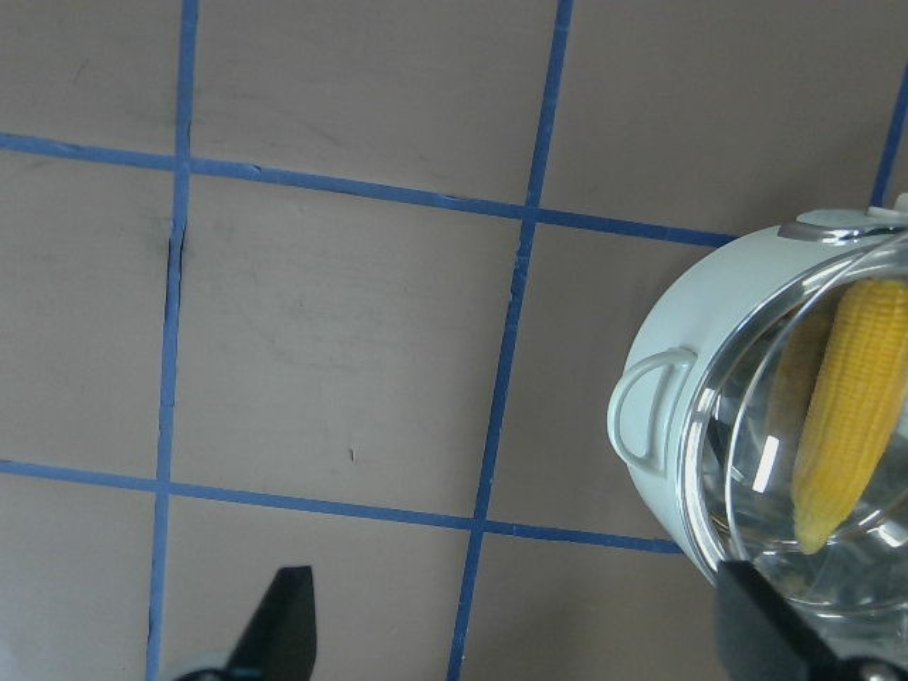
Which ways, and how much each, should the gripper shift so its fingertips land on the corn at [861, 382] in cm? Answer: 22.9 cm right, 0.9 cm up, 23.2 cm forward
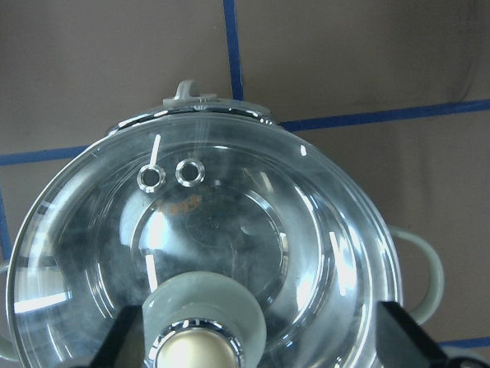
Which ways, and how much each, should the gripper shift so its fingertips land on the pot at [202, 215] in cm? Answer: 3.1 cm left, 1.5 cm up, 11.5 cm forward
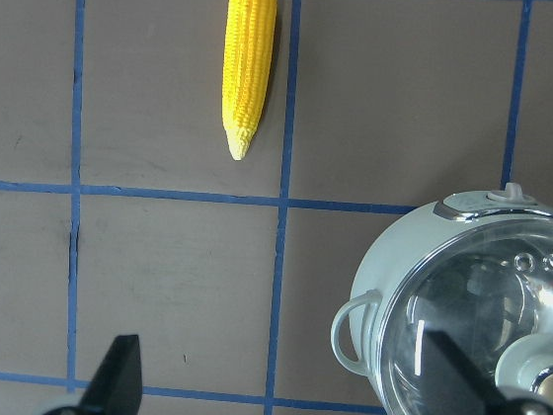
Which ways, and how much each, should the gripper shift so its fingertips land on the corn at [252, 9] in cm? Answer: 0.1 cm left, 19.6 cm up, 32.1 cm forward
